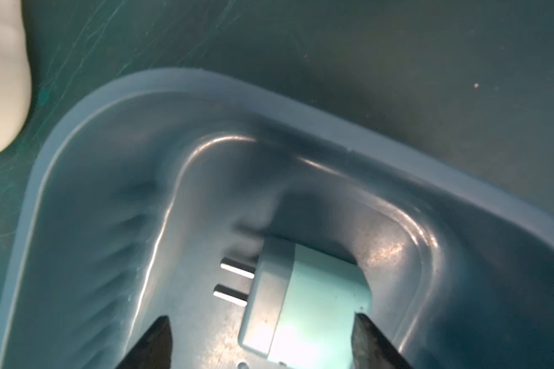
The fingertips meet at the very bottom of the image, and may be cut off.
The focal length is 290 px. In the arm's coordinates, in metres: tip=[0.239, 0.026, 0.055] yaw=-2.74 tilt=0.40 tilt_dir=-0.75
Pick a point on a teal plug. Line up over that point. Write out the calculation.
Teal plug: at (308, 296)
Spot straight below the gripper: (277, 305)
Error right in the image ~ 0.013 m
Error up in the image ~ 0.004 m
Image right, in the arm's axes = (cos(yaw), sin(yaw)) = (cos(-2.74), sin(-2.74)) = (-0.920, -0.391)
Image up, in the arm's axes = (-sin(yaw), cos(yaw)) = (0.391, -0.920)
Move = error right * image right + error up * image up = 0.013 * (-0.920, -0.391) + 0.004 * (0.391, -0.920) = (-0.010, -0.009) m
Target = tip + move = (0.239, 0.026) + (-0.010, -0.009) = (0.229, 0.017) m
Length of the move = sqrt((-0.010)**2 + (-0.009)**2) = 0.013 m
Lined up before the move (within 0.02 m)? 0.013 < 0.02, so yes
